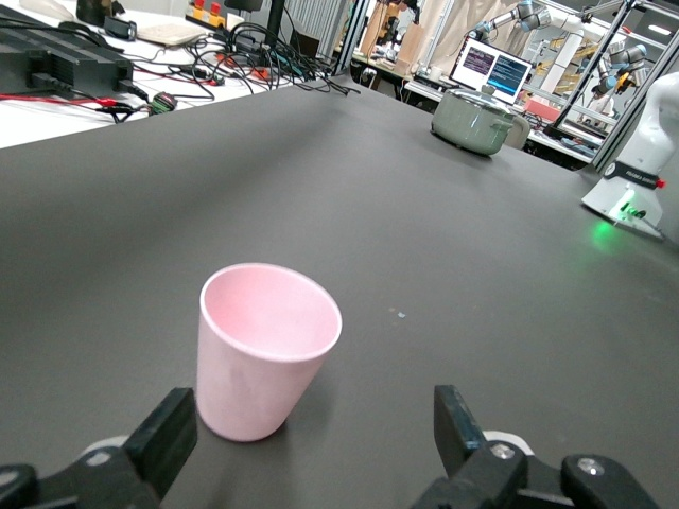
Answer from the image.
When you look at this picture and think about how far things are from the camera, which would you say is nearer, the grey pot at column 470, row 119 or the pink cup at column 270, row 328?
The pink cup is the nearer one.

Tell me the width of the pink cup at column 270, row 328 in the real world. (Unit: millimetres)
Maybe 66 millimetres.

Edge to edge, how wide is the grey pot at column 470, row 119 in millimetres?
I'd put it at 228 millimetres.

